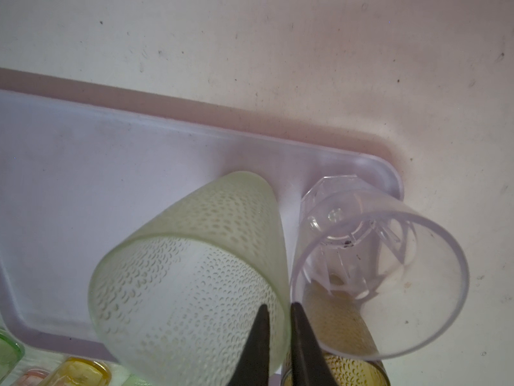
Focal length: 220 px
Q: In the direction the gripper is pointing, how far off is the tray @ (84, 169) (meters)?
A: Approximately 0.110 meters.
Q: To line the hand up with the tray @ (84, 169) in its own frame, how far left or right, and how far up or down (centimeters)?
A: Move the gripper 16.9 centimeters left and 2.2 centimeters up.
